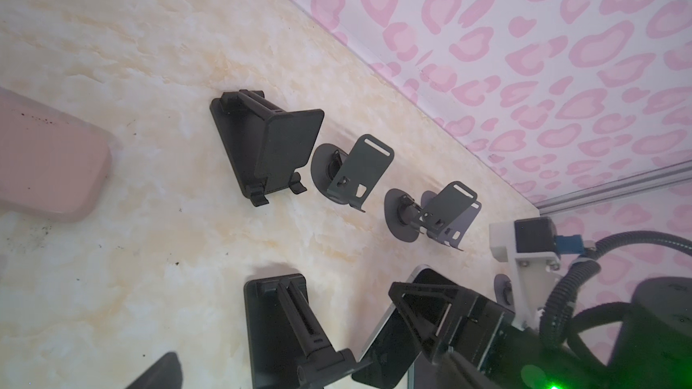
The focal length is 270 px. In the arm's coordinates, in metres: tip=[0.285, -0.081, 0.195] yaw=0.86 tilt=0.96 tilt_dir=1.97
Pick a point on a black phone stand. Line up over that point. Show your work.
Black phone stand: pixel (275, 315)
Where the gripper would land: (193, 341)
Error right in the image ≈ 0.073 m
Error up in the image ≈ 0.021 m
Image right, in the arm's axes = (cos(yaw), sin(yaw)) = (cos(0.86), sin(0.86)) = (0.652, 0.758)
Image up, in the arm's axes = (-sin(yaw), cos(yaw)) = (-0.758, 0.652)
Move = error right * image right + error up * image up = 0.073 * (0.652, 0.758) + 0.021 * (-0.758, 0.652) = (0.032, 0.069) m
Goal = tip + move = (0.285, -0.081) + (0.032, 0.069) = (0.317, -0.012) m
Distance to move = sqrt(0.032^2 + 0.069^2) = 0.076 m
Lined up to begin with (within 0.02 m)? 0.076 >= 0.02, so no
